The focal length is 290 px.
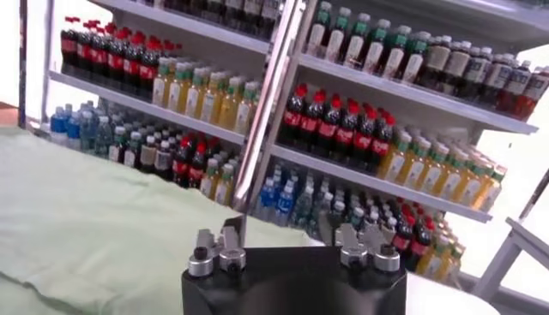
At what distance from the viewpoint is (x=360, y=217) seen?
1.133 meters

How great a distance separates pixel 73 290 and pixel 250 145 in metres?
0.797

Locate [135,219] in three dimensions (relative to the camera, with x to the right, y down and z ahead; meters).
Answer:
(-0.174, 0.072, 0.348)

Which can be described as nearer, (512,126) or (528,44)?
(512,126)

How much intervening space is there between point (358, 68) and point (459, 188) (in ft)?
1.942

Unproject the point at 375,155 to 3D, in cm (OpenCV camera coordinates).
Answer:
(37.4, -2.1, 109.2)

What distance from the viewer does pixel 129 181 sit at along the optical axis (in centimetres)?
42.1

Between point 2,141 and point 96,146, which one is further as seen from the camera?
point 96,146

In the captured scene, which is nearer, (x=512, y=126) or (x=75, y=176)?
(x=75, y=176)

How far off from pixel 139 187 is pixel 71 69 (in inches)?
43.49

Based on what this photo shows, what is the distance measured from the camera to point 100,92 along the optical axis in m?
1.162

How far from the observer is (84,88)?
3.879 ft

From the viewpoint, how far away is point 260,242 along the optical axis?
1.244 feet

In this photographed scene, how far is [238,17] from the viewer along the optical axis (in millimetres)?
1069

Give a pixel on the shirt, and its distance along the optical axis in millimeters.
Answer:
[93,222], 323 millimeters

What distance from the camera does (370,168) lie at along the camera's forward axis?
1.118m

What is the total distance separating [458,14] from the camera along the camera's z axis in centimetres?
104.7

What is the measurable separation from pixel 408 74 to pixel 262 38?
0.552 metres
